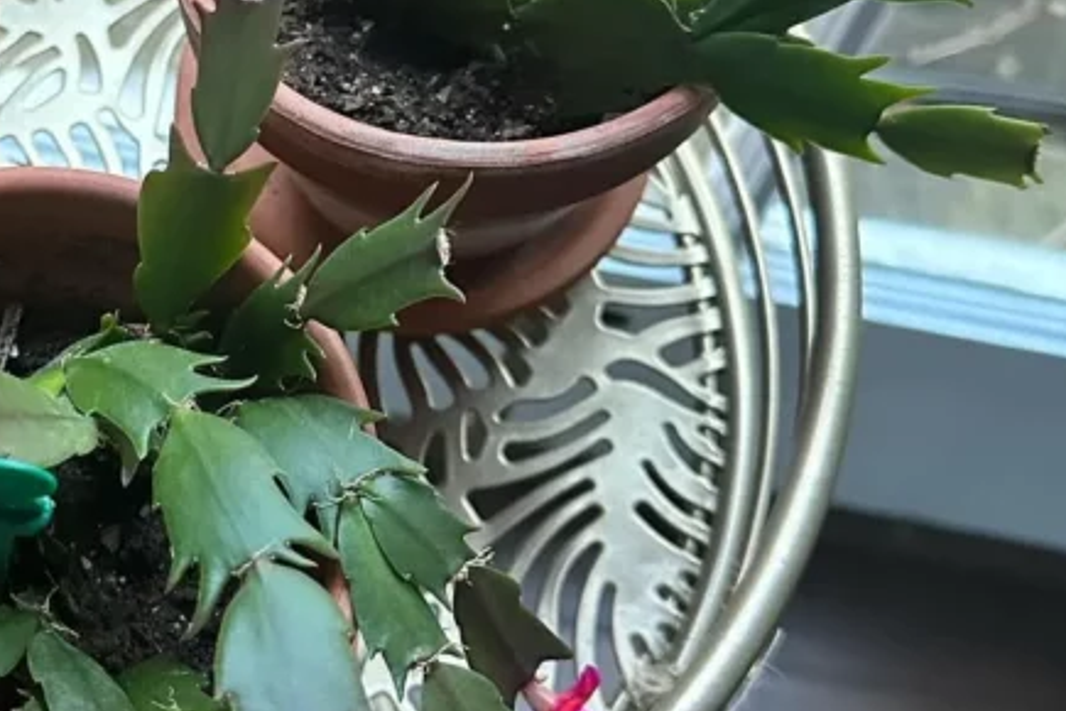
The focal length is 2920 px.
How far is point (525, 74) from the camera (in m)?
0.655
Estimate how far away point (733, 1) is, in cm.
61.0
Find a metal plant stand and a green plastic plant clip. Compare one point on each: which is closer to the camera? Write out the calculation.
Metal plant stand: at (528, 425), depth ≈ 74.2 cm
Green plastic plant clip: at (3, 508), depth ≈ 56.8 cm
Comparison: 56.8 < 74.2
Answer: green plastic plant clip
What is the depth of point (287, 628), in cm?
54.4
